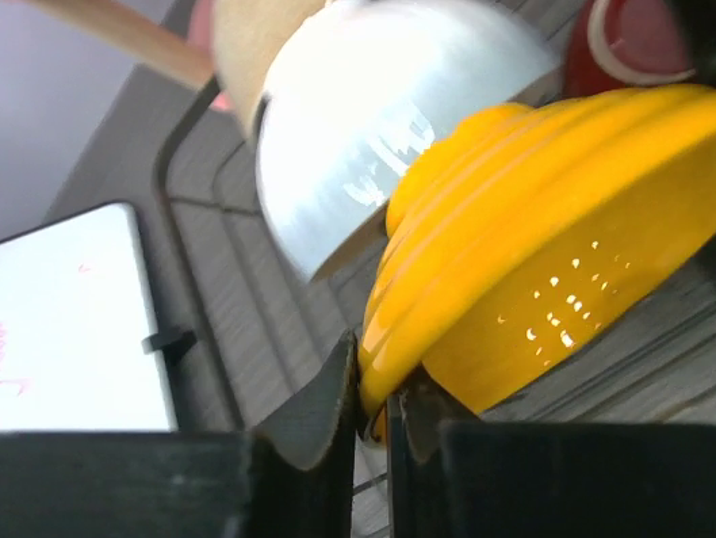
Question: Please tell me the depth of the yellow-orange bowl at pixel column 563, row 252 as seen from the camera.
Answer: about 0.170 meters

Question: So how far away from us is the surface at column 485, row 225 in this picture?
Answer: about 0.098 meters

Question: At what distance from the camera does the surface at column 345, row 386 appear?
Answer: about 0.102 meters

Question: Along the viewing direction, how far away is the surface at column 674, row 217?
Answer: about 0.154 meters

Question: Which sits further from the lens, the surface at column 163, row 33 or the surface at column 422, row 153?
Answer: the surface at column 163, row 33

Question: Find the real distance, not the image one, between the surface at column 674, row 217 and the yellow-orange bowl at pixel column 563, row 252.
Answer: about 0.034 meters

